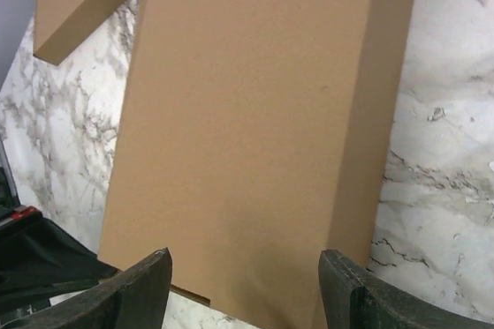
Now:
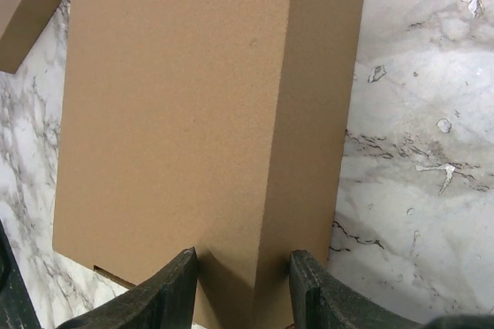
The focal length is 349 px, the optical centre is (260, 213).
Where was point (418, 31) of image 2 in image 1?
[478, 83]
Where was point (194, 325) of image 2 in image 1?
[228, 322]
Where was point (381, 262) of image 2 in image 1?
[425, 279]
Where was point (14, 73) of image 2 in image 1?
[57, 65]
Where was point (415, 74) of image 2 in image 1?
[472, 119]
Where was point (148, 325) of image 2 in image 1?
on the gripper
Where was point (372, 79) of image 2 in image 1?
[431, 119]
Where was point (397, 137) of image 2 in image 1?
[450, 171]
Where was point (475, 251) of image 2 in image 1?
out of view
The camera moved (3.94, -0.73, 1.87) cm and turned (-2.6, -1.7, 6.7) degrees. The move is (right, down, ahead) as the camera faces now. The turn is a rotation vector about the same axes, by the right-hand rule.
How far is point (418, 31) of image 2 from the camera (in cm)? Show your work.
Match in image 1: (478, 83)
Lens distortion: small
Without the rotation = (478, 83) rotated by (2.6, 1.7, -6.7) degrees = (479, 36)
Parallax in x = 479 - 418 = 61 px
Pixels from centre = 479 - 260 = 219 px
Depth = (focal length * move right - pixels from centre * move ahead) / parallax = (349 * 3.94 - 219 * 1.87) / 61 = (1375.06 - 409.53) / 61 = 965.53 / 61 = 15.8 cm
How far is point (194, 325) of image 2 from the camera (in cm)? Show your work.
Match in image 1: (228, 322)
Lens distortion: small
Without the rotation = (228, 322) rotated by (2.6, 1.7, -6.7) degrees = (251, 307)
Parallax in x = 251 - 194 = 57 px
Pixels from centre = 251 - 260 = -9 px
Depth = (focal length * move right - pixels from centre * move ahead) / parallax = (349 * 3.94 - (-9) * 1.87) / 57 = (1375.06 - (-16.83)) / 57 = 1391.89 / 57 = 24.4 cm
